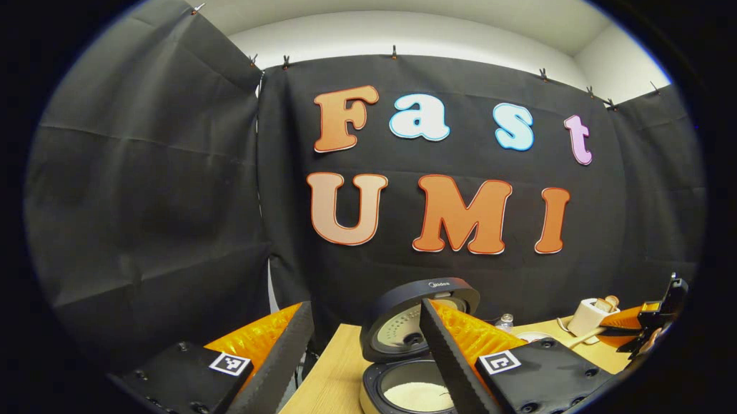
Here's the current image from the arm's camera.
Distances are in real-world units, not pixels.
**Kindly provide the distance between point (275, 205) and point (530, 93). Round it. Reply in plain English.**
Approximately 132 cm.

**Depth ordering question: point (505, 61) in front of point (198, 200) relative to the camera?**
No.

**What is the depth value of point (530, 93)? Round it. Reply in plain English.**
The camera is 73 cm from point (530, 93).

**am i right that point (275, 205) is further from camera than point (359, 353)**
Yes.

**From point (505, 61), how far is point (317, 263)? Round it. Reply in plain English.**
Estimated: 148 cm.

